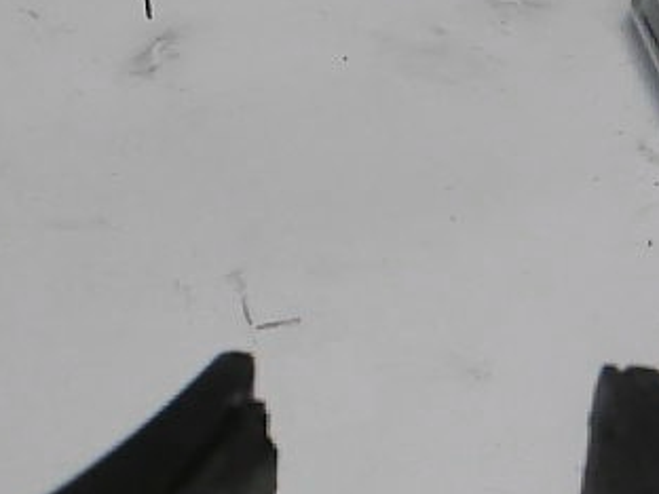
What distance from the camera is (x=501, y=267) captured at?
41.4 centimetres

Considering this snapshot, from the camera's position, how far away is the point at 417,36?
0.48m

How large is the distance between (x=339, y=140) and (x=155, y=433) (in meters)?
0.35

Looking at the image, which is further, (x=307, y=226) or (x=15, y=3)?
(x=15, y=3)

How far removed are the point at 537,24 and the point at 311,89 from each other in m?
0.12

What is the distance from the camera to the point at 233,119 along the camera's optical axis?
18.04 inches

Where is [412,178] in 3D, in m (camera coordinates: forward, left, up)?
(0.439, -0.035, 0.029)

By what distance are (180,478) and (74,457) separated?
0.30 metres

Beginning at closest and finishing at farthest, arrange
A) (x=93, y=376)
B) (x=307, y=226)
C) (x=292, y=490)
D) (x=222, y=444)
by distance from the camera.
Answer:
(x=222, y=444)
(x=292, y=490)
(x=93, y=376)
(x=307, y=226)

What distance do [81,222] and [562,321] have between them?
7.70 inches

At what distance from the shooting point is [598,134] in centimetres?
45.0

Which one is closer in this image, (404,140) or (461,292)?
(461,292)

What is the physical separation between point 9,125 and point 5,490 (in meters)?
0.16

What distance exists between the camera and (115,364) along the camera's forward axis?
39.6cm

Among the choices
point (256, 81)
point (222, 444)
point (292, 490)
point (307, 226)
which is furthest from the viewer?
point (256, 81)

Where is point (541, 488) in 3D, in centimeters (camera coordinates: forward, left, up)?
(36.5, -7.5, -8.5)

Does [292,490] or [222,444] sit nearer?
[222,444]

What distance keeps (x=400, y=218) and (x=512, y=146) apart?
6.3 centimetres

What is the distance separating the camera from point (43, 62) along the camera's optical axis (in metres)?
0.48

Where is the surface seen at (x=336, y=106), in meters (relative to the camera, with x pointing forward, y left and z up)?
(0.461, -0.003, 0.063)

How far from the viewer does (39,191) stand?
439 millimetres

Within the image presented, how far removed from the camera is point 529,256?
41.6 cm

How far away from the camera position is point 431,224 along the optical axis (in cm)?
42.5
